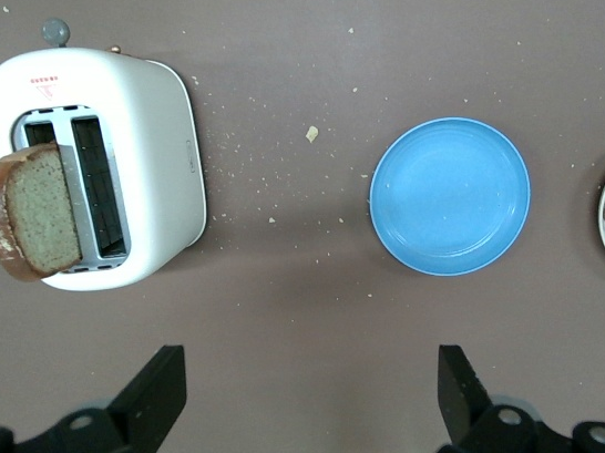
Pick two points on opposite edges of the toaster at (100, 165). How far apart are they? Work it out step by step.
Physical size ≈ 21.5 cm
Edges: (77, 48), (124, 284)
Apparent size = √((124 − 77)² + (284 − 48)²) = 241 px
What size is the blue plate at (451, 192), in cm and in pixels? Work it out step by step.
Physical size ≈ 19.8 cm
Edges: (392, 253), (506, 139)
Apparent size = √((506 − 392)² + (253 − 139)²) = 161 px
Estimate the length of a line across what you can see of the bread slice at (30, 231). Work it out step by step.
Physical size ≈ 10.1 cm
Edges: (13, 154), (41, 277)
Apparent size = √((41 − 13)² + (277 − 154)²) = 126 px
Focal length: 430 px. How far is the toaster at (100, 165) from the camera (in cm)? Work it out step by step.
Depth = focal length × physical size ÷ apparent size = 430 × 21.5 ÷ 241 = 38.4 cm
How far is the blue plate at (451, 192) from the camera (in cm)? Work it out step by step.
Depth = focal length × physical size ÷ apparent size = 430 × 19.8 ÷ 161 = 52.9 cm
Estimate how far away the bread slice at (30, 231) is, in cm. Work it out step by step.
Depth = focal length × physical size ÷ apparent size = 430 × 10.1 ÷ 126 = 34.5 cm
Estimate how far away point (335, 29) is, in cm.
51.5
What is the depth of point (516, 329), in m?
0.59
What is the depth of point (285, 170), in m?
0.54
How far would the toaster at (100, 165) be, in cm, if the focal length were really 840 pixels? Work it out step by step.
Depth = focal length × physical size ÷ apparent size = 840 × 21.5 ÷ 241 = 74.9 cm
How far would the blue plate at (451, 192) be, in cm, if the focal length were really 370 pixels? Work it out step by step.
Depth = focal length × physical size ÷ apparent size = 370 × 19.8 ÷ 161 = 45.5 cm
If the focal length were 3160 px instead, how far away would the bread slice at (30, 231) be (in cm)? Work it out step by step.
Depth = focal length × physical size ÷ apparent size = 3160 × 10.1 ÷ 126 = 253.3 cm
